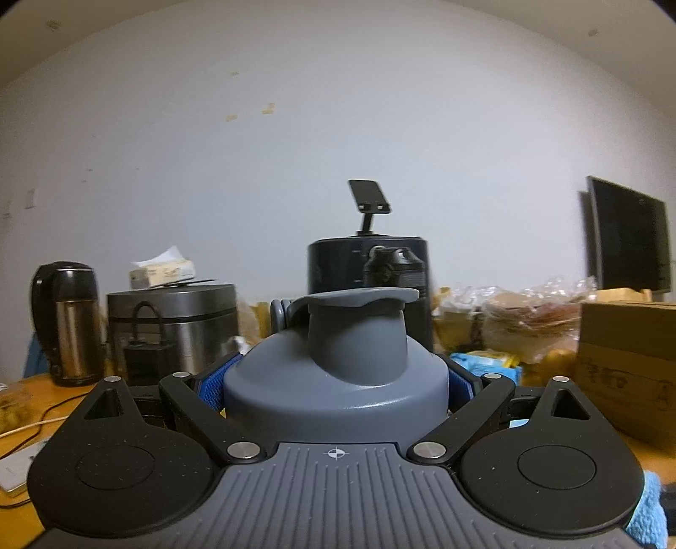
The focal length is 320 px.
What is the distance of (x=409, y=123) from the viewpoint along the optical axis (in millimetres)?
1033

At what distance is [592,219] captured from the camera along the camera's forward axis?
1.116 m

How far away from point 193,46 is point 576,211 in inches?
73.00

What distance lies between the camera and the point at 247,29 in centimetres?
96.6

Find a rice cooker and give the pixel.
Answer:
(177, 321)

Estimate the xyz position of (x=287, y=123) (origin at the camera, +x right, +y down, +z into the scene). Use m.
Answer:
(-0.170, -0.572, 0.997)

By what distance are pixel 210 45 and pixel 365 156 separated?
0.847 m

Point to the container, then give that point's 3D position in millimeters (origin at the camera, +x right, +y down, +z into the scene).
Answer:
(338, 371), at (1, 25, 90)

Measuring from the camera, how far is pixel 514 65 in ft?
3.477

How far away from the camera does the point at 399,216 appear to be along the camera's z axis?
1.038 metres

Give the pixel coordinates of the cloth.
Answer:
[647,515]

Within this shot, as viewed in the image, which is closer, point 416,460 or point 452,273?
point 416,460

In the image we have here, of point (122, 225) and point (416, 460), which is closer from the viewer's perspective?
point (416, 460)

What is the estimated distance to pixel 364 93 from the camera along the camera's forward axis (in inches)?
39.99

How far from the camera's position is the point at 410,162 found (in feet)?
3.403

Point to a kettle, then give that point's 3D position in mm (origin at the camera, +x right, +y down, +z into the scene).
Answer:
[68, 321], at (-577, 78, 490)

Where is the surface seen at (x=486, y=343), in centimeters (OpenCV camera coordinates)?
(34.0, 13.1, 64.5)

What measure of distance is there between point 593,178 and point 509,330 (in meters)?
1.144

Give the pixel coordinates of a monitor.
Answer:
(630, 240)

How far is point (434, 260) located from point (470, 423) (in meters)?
1.035

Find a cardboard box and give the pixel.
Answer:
[630,358]

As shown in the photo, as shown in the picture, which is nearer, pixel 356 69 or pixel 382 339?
pixel 382 339

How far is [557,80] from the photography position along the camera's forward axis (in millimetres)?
1081
